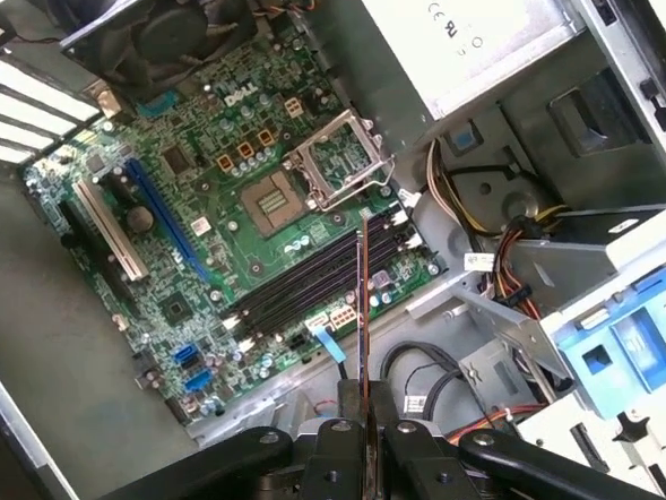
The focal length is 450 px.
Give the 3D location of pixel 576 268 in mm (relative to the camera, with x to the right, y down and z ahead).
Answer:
(135, 10, 247)

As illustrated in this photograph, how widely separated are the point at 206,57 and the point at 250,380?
0.240 metres

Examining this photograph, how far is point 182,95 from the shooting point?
347 millimetres

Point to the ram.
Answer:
[363, 309]

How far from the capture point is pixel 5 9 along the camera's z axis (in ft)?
0.640

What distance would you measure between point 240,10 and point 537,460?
27.0 cm

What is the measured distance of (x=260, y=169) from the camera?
34.9 cm

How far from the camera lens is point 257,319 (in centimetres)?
34.9

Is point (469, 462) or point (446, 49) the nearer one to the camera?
point (469, 462)

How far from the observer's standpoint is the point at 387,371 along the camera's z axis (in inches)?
14.30

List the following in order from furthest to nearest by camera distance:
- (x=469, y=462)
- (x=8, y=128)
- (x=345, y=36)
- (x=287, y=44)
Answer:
(x=287, y=44) > (x=8, y=128) > (x=345, y=36) > (x=469, y=462)

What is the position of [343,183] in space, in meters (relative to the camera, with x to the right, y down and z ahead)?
(0.008, -0.051, 0.348)

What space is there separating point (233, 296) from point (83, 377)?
0.116m

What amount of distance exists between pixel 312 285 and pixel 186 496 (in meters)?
0.263

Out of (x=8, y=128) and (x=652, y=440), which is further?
(x=8, y=128)

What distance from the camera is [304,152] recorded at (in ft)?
1.117

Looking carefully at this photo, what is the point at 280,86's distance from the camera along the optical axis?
0.346 metres

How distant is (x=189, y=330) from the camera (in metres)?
0.355
